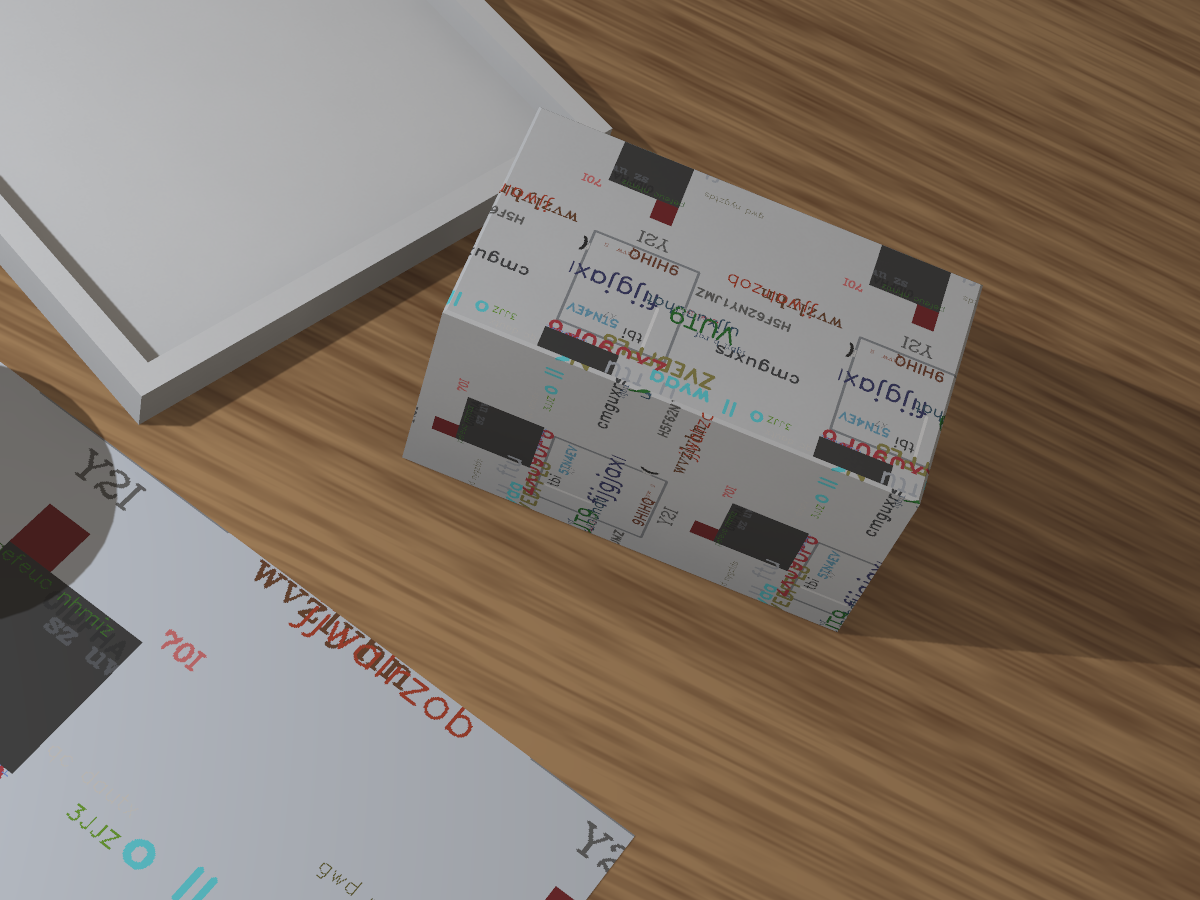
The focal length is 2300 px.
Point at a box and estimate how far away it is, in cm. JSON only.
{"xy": [693, 371], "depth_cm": 56.9}
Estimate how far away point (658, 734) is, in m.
0.591
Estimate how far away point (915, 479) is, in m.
0.566
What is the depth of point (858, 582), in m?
0.597
